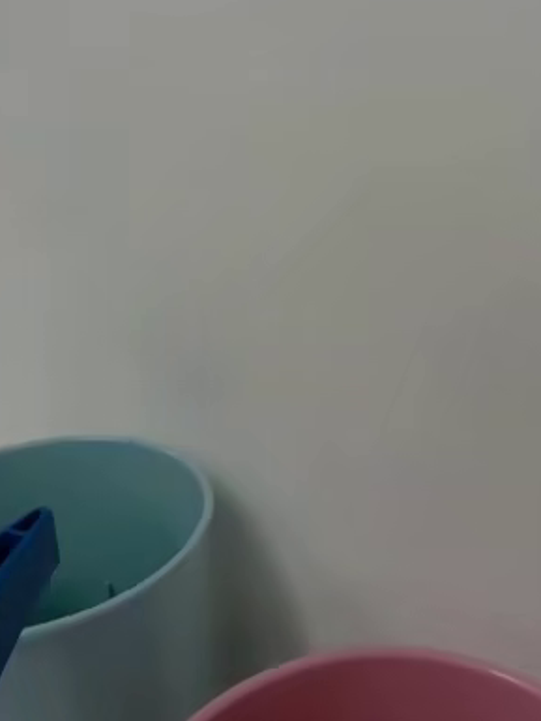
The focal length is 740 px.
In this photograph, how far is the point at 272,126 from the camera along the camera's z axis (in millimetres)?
322

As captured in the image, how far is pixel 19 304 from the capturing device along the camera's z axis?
1.746ft

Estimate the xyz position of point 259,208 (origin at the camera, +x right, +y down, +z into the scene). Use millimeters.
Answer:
(-5, -71, 341)

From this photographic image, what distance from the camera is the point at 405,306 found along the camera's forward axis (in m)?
0.30

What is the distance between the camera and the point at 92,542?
45.8cm

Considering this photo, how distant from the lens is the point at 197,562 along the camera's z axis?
1.150 ft

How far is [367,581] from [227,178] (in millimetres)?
207

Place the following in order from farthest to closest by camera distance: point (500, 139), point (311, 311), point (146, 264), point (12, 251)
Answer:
point (12, 251)
point (146, 264)
point (311, 311)
point (500, 139)

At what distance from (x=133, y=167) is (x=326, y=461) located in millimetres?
188

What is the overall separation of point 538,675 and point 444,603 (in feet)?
0.16

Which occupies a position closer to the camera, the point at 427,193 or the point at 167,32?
the point at 427,193

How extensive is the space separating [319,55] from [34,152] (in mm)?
239

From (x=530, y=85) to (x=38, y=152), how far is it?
32.4 centimetres

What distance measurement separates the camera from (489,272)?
26.8cm

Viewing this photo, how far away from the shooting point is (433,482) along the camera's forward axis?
316 mm

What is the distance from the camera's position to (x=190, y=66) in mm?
348

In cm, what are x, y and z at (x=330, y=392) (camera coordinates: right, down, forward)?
(2.8, 1.4, 34.3)

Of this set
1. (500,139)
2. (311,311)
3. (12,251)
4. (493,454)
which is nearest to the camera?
(500,139)

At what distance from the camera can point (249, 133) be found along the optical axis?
13.11 inches

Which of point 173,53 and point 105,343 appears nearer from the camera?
point 173,53

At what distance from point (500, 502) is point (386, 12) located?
197 millimetres

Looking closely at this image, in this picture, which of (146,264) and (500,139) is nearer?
(500,139)

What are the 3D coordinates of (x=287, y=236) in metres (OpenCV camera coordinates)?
(0.008, -0.056, 0.334)
